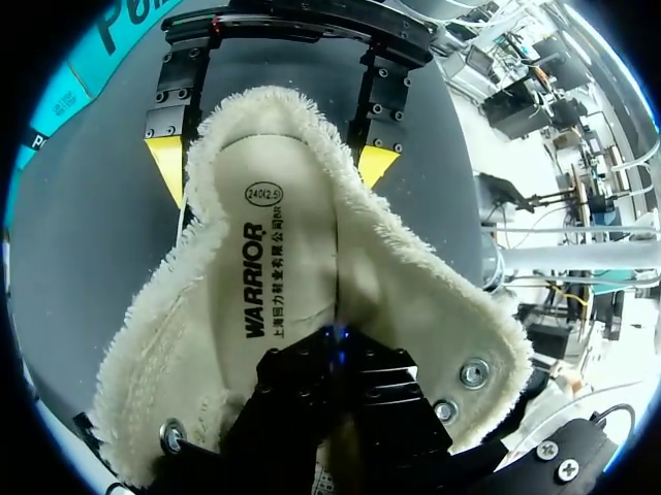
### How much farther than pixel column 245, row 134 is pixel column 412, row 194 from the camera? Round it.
6 centimetres

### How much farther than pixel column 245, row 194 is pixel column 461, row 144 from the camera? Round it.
8 centimetres

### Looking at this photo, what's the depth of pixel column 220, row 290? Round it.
9 centimetres

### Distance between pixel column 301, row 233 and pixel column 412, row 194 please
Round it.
9 centimetres

